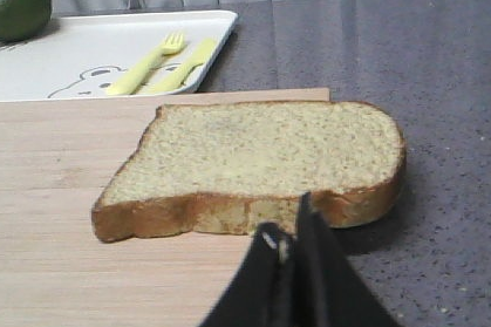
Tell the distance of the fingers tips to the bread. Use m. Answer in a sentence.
It's 0.167 meters.

